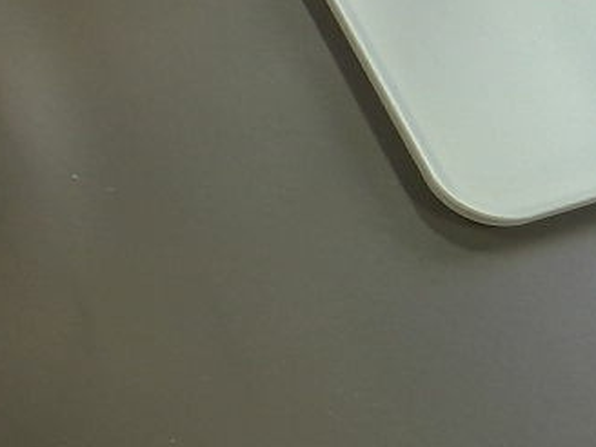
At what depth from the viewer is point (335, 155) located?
410 millimetres

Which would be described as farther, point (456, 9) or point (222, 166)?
point (456, 9)

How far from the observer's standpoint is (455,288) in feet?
1.254

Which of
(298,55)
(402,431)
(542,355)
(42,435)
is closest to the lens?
(42,435)

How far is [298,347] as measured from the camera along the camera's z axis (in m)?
0.356

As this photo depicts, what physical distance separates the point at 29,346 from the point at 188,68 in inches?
6.47

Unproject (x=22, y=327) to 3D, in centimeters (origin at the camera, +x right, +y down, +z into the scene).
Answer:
(-11.4, 4.3, 34.0)

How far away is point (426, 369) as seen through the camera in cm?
36.0

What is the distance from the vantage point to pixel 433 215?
1.316ft

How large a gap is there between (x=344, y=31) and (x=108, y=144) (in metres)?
0.141

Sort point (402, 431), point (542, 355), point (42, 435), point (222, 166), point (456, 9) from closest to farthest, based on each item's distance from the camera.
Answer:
point (42, 435) → point (402, 431) → point (542, 355) → point (222, 166) → point (456, 9)

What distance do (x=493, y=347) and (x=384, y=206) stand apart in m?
0.081

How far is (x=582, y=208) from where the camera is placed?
0.416 meters

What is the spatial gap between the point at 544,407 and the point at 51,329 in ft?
0.680

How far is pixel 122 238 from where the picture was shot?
369 mm

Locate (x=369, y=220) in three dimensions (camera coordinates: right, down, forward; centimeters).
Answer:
(3.3, -0.1, 39.4)

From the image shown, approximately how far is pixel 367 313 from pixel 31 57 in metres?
0.207

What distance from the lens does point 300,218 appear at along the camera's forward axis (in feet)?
1.276

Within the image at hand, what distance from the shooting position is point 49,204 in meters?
0.373

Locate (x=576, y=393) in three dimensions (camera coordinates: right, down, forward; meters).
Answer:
(0.117, 0.072, 0.365)

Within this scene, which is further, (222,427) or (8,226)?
(8,226)

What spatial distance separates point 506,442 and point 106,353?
0.548ft

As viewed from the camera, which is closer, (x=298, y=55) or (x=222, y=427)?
(x=222, y=427)
